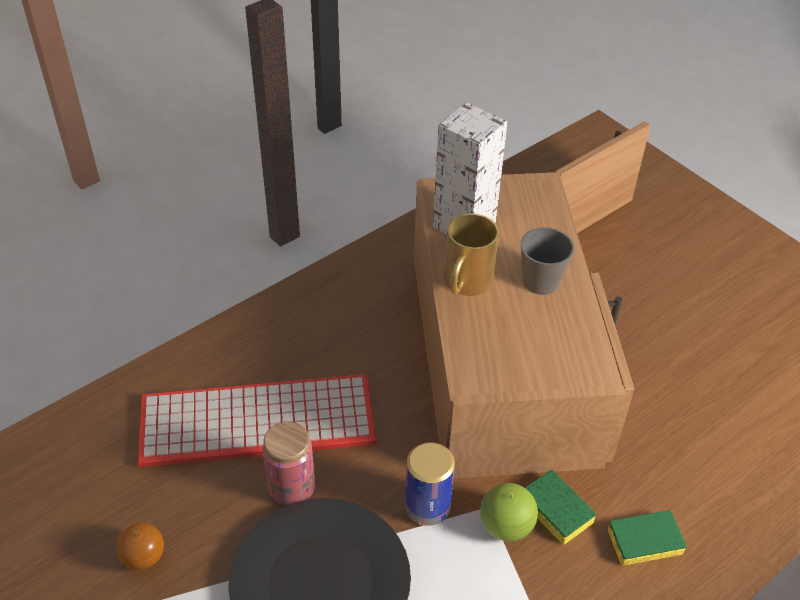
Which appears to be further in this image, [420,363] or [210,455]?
[420,363]

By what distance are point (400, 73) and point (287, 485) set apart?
219.2 centimetres

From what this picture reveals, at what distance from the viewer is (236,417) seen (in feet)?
5.179

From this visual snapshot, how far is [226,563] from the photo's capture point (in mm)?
1426

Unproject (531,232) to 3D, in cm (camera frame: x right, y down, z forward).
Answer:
(19.6, -10.1, 151.6)

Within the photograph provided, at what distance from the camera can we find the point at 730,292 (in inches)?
70.72

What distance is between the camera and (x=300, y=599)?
1.385m

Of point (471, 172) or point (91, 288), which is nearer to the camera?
point (471, 172)

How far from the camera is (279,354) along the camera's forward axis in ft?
5.524

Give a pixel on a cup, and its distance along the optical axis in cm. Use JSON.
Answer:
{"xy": [545, 251], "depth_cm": 154.5}

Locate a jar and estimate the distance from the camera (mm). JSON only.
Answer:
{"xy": [288, 463], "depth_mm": 1408}

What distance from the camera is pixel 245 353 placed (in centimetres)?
168.4

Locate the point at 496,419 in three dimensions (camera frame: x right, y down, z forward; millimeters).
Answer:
(135, 167, 1424)

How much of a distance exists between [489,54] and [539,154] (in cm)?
151.7

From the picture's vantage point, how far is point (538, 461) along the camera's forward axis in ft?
4.963

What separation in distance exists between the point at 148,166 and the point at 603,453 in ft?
6.417

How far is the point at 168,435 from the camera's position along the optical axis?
5.098ft

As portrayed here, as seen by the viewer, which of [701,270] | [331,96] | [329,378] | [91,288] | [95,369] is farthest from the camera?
[331,96]

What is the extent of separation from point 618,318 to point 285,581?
72.9cm
